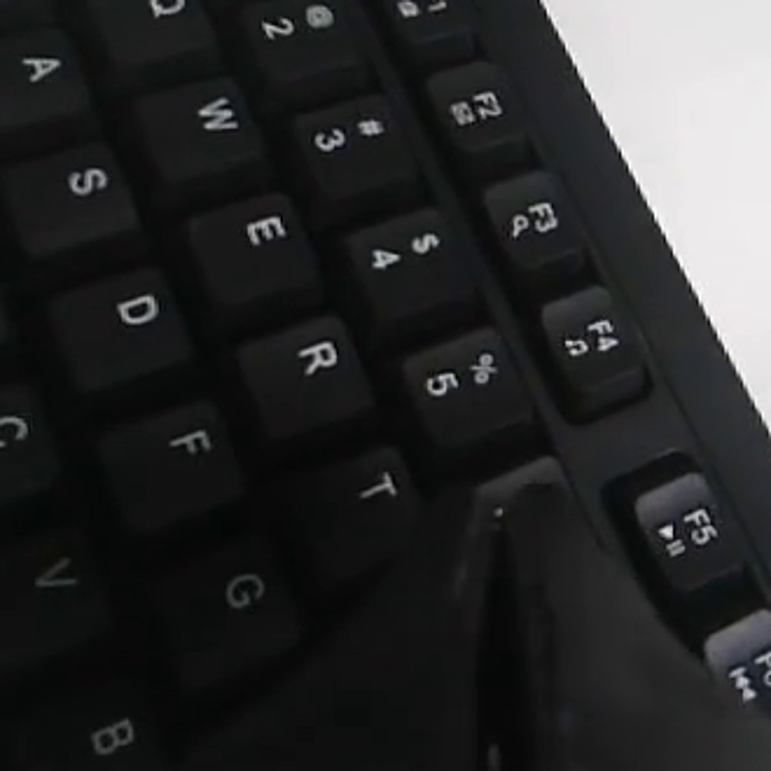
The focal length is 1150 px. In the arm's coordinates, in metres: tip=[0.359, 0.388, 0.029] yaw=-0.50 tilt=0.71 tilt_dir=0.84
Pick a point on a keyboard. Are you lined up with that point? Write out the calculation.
Keyboard: pixel (195, 223)
Spot straight below the gripper: (454, 640)
Error right in the picture ~ -0.035 m
Error up in the picture ~ 0.052 m
Picture right, in the arm's axes = (cos(yaw), sin(yaw)) = (cos(-0.50), sin(-0.50)) = (0.878, -0.479)
Picture up, in the arm's axes = (-sin(yaw), cos(yaw)) = (0.479, 0.878)
Move = error right * picture right + error up * picture up = -0.035 * (0.878, -0.479) + 0.052 * (0.479, 0.878) = (-0.006, 0.062) m
Target = tip + move = (0.359, 0.388) + (-0.006, 0.062) = (0.353, 0.450) m
Length of the move = sqrt((-0.006)**2 + 0.062**2) = 0.062 m
Lined up (within 0.02 m)? 0.062 >= 0.02, so no
